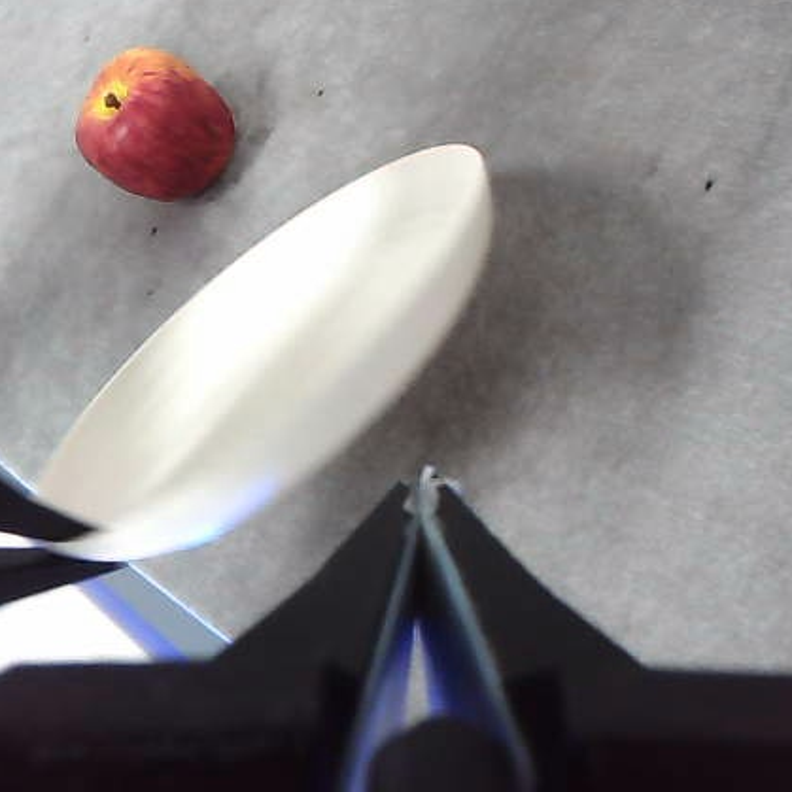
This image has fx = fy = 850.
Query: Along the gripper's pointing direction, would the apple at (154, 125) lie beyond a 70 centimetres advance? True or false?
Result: False
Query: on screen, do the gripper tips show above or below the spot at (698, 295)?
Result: Below
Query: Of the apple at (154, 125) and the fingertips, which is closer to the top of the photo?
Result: The apple at (154, 125)
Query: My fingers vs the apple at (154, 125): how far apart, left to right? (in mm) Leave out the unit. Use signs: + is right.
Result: -134
